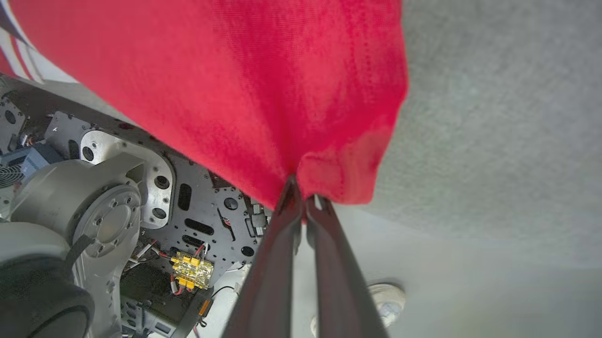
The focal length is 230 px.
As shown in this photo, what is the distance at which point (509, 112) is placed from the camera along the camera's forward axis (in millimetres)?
112

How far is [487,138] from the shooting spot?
0.396 ft

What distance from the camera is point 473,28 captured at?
3.75 inches

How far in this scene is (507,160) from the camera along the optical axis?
12.5 cm

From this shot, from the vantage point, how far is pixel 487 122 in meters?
0.117

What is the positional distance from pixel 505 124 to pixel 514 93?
0.016m

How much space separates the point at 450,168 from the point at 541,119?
48mm

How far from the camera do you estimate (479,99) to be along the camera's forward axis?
0.366ft

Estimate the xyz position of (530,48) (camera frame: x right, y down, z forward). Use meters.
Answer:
(0.103, -0.053, 0.095)

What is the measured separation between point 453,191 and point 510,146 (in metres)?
0.040

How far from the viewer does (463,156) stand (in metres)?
0.129

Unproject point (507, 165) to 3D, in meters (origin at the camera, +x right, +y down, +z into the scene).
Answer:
(0.119, 0.000, 0.126)

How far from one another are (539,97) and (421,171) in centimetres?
6.6

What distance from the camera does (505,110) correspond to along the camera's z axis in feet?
0.367

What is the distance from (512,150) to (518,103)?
0.087 ft

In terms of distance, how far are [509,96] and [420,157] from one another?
0.051m

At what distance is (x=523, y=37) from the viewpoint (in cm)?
9.4

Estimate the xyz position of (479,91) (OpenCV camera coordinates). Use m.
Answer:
(0.089, -0.037, 0.110)
